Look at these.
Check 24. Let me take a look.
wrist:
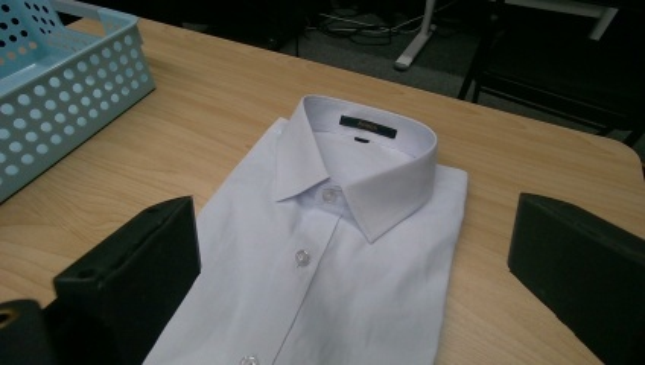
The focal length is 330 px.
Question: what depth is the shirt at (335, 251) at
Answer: 25.1 cm.

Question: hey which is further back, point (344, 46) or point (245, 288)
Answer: Point (344, 46).

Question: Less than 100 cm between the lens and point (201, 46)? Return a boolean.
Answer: True

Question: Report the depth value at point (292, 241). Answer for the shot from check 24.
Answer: 25.2 cm.

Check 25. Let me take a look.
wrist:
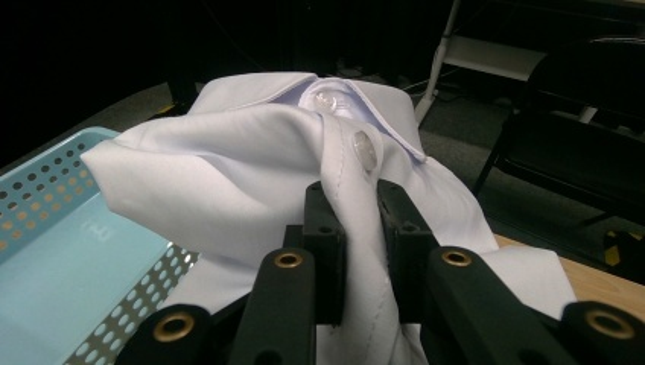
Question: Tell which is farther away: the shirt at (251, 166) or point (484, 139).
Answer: Point (484, 139).

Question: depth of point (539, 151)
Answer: 95.6 cm.

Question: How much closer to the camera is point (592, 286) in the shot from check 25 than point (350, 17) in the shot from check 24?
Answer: 167.2 cm.

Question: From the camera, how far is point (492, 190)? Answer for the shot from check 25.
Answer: 142.1 cm.

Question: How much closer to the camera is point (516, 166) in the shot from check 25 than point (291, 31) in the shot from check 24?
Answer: 80.3 cm.

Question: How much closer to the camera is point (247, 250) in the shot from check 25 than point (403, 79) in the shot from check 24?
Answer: 145.7 cm.

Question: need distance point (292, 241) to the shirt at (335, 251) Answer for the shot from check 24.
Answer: 3.3 cm.

